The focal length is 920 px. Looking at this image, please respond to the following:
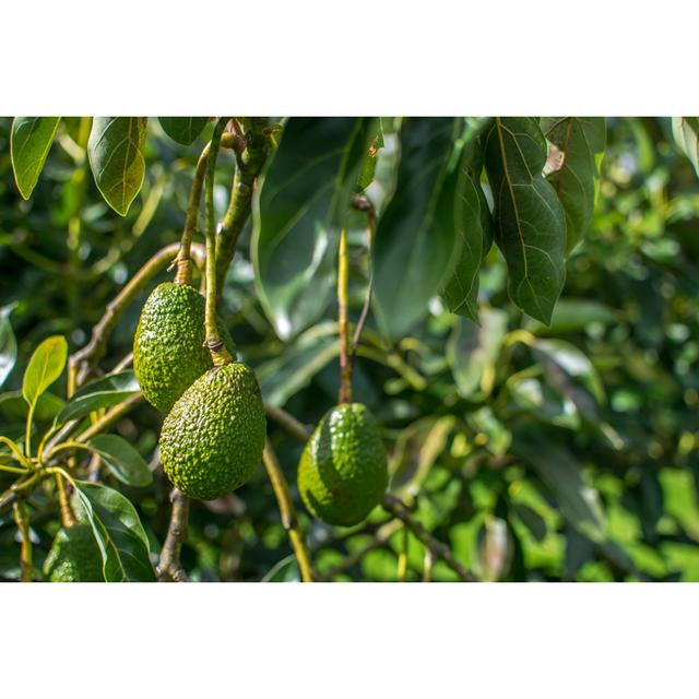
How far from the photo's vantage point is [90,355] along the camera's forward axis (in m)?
1.00

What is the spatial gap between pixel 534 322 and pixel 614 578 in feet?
2.00

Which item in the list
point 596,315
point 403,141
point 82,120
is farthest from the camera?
point 596,315

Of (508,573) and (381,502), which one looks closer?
(381,502)

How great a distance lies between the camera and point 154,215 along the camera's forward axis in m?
1.67

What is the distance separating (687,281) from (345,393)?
143 cm

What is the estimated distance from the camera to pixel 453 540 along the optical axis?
180 centimetres

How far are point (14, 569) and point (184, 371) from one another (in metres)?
0.54

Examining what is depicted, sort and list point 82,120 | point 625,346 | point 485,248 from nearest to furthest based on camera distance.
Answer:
point 485,248 < point 82,120 < point 625,346

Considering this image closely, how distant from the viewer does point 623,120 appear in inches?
90.1

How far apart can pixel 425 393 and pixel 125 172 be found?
1.02 m

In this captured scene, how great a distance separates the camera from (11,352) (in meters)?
1.08

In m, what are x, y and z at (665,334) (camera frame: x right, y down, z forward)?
(0.74, -0.03, 2.15)

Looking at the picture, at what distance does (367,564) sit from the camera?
228 cm

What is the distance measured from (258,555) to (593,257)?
102 centimetres

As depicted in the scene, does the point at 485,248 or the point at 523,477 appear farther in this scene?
the point at 523,477

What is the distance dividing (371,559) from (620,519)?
58.4 inches

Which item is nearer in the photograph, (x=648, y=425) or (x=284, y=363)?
(x=284, y=363)

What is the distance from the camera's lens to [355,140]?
0.51 m

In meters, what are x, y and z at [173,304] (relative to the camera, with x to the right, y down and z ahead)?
(-0.13, -0.03, 0.69)

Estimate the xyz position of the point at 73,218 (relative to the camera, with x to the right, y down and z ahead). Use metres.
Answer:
(-0.49, -0.23, 1.63)

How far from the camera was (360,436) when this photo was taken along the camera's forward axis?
846 mm

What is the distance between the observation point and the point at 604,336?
2227 millimetres
